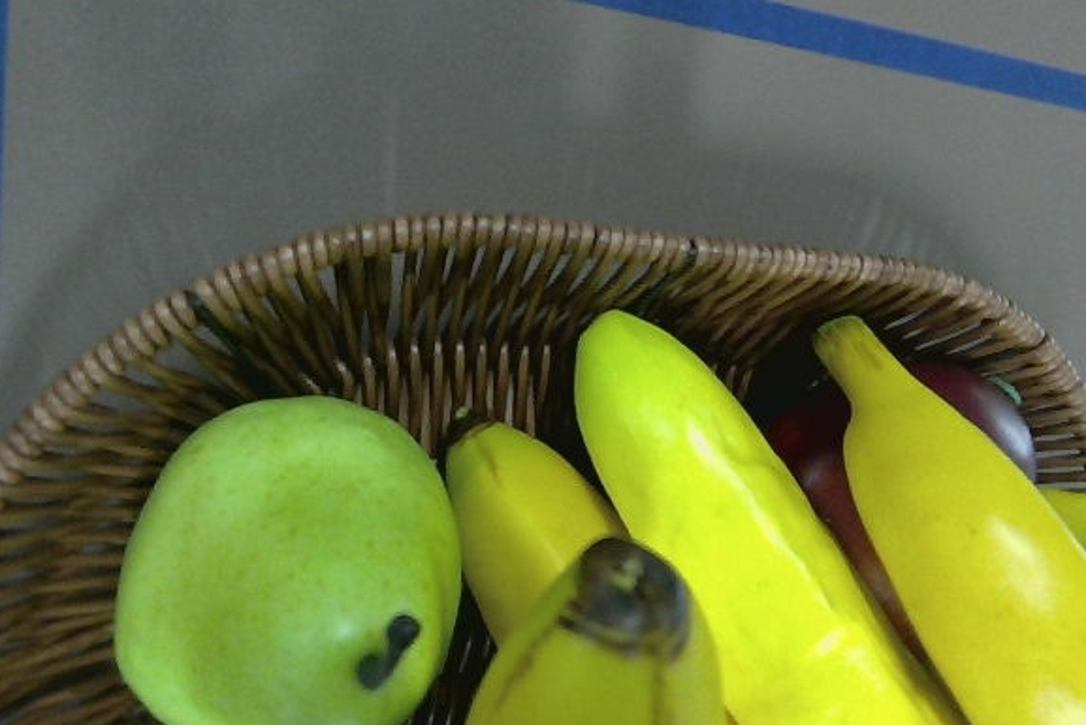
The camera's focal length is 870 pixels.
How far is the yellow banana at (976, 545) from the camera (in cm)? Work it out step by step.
Real size ≈ 3.1 cm
Edge pixels: (896, 586), (1052, 508)
Size in the image = √((1052 - 896)² + (586 - 508)²) = 174 px
Distance from the camera = focal length × real size / size in the image = 870 × 3.1 / 174 = 15.5 cm
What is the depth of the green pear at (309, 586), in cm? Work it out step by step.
Real size ≈ 6.3 cm
Edge pixels: (128, 541), (452, 622)
Size in the image = √((452 - 128)² + (622 - 541)²) = 334 px
Distance from the camera = focal length × real size / size in the image = 870 × 6.3 / 334 = 16.4 cm
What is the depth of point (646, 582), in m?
0.12
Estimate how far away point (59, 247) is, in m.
0.19
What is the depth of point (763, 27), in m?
0.23
